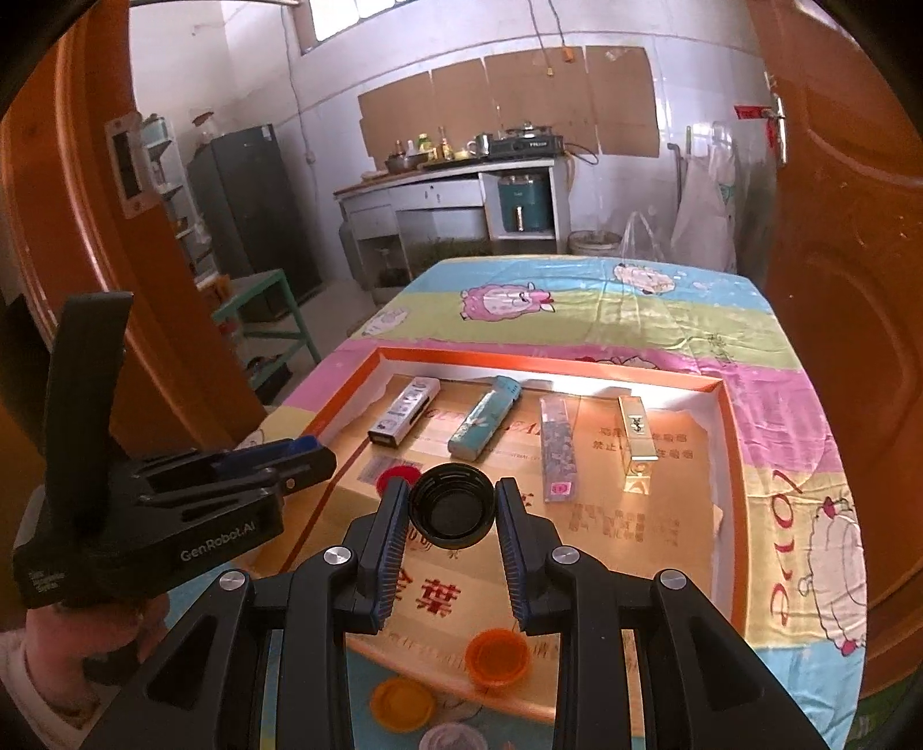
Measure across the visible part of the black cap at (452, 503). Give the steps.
Real size ≈ 3.1 cm
Edge pixels: (452, 462), (452, 549)
Size in pixels = 549 - 462 = 87 px
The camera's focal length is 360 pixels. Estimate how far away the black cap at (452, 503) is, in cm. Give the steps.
Depth = focal length · real size / size in pixels = 360 · 3.1 / 87 = 12.8 cm
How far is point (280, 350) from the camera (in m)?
1.777
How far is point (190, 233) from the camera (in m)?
1.802
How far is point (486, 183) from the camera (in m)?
1.414
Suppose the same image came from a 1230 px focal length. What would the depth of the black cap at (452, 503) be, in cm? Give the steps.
Depth = focal length · real size / size in pixels = 1230 · 3.1 / 87 = 43.8 cm
